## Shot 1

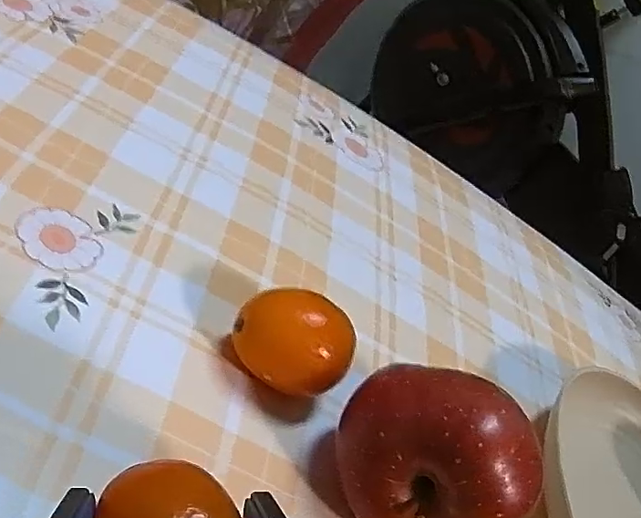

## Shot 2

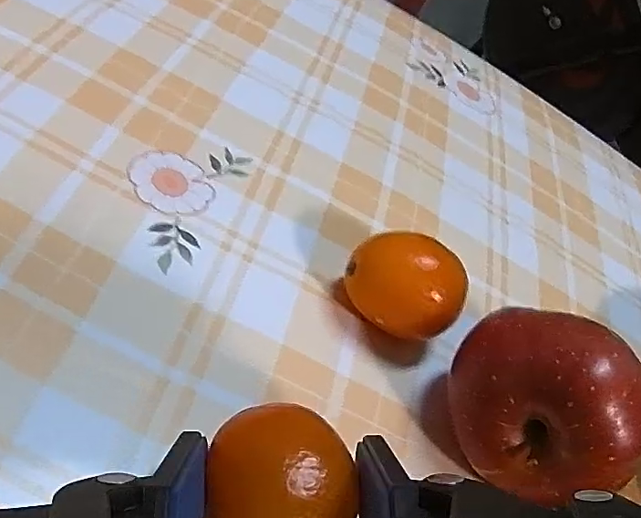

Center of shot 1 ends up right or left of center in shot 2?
Right.
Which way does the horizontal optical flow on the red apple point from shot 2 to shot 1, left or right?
Left.
